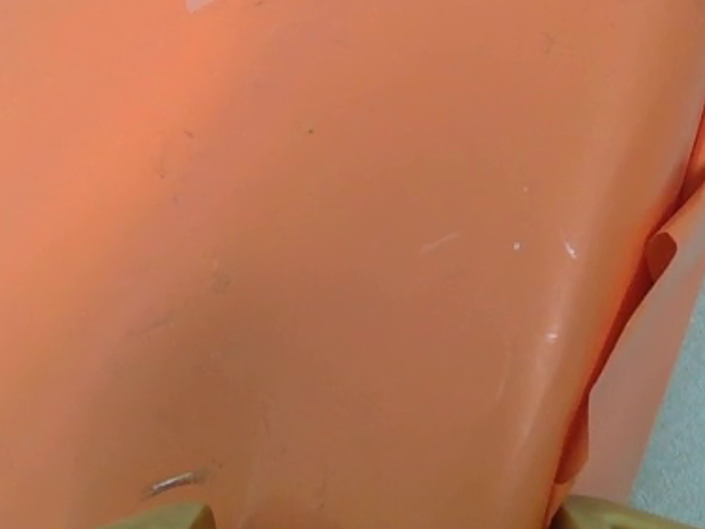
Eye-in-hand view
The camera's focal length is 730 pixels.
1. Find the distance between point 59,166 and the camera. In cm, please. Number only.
12.7
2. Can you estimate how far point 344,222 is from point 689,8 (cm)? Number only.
5.2
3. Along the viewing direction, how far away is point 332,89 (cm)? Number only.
10.7
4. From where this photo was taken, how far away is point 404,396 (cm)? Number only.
8.7
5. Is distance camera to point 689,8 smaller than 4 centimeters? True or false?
False
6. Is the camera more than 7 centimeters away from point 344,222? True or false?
True
